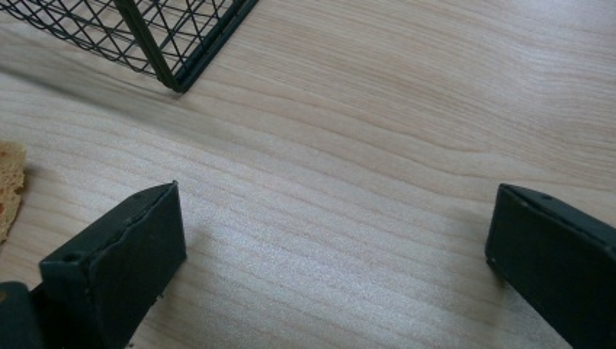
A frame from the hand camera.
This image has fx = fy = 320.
camera to point x=371, y=47 distance pls
=> 13.5 centimetres.
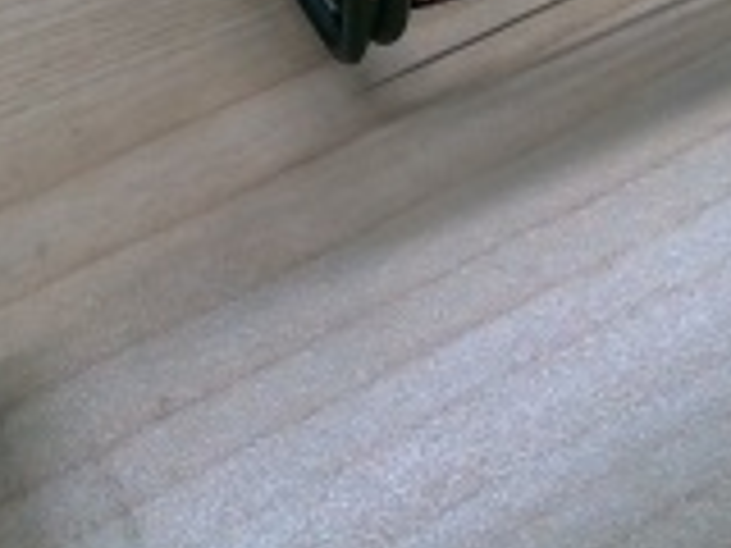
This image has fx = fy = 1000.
camera to point x=637, y=121 distance pls
=> 11.7 centimetres.
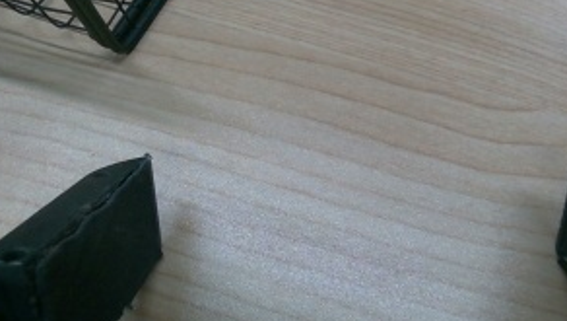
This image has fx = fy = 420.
camera to point x=509, y=168 distance pls
=> 10.0 centimetres.
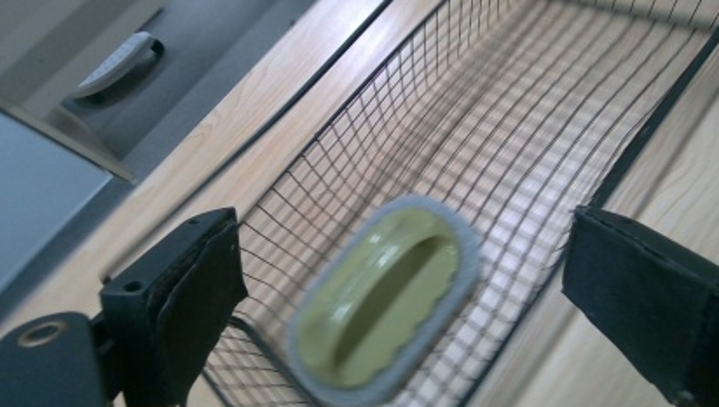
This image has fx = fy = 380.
camera to point x=225, y=119 distance pls
=> 38.3 centimetres.
